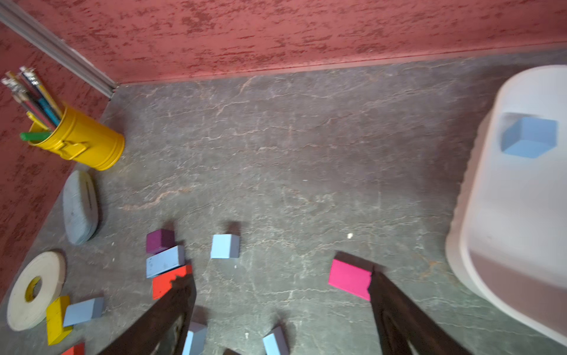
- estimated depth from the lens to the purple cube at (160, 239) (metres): 0.316
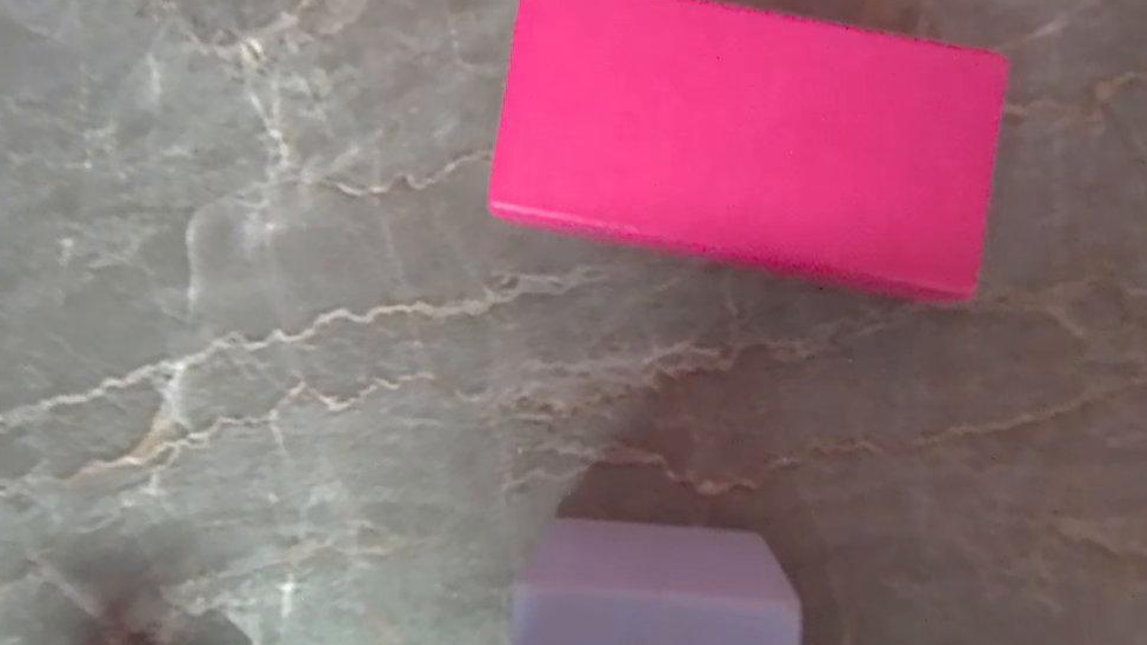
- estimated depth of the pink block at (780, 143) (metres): 0.097
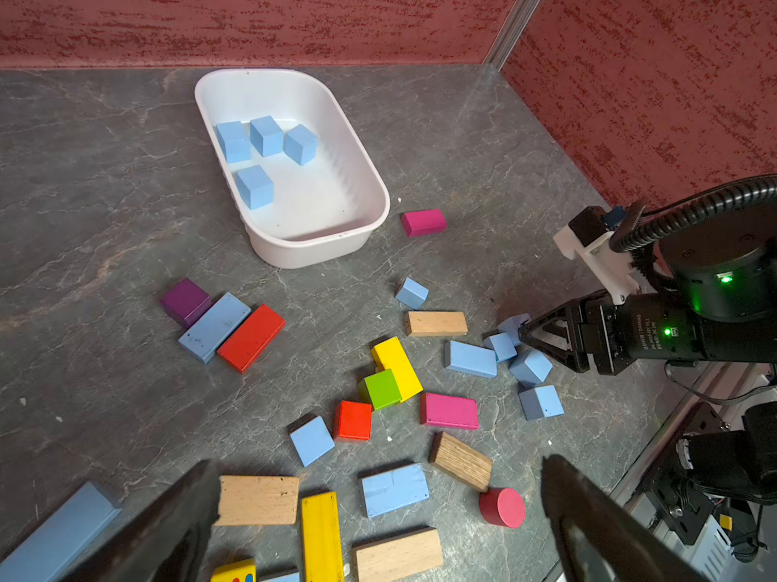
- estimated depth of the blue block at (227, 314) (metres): 0.313
